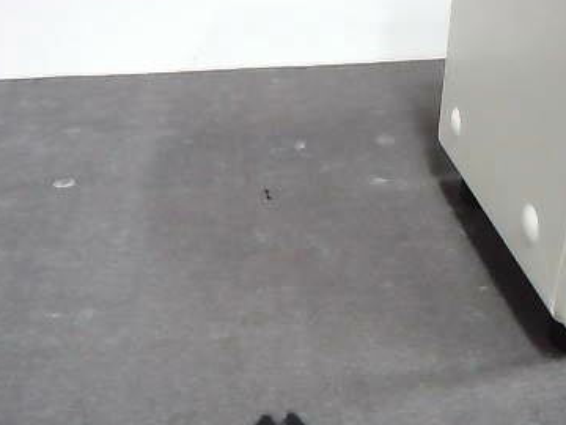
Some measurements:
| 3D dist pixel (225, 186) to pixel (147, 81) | 25.1 cm. |
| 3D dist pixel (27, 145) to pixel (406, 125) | 29.9 cm. |
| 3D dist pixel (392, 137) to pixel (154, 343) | 28.8 cm. |
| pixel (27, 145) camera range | 56.5 cm. |
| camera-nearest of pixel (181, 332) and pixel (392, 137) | Pixel (181, 332). |
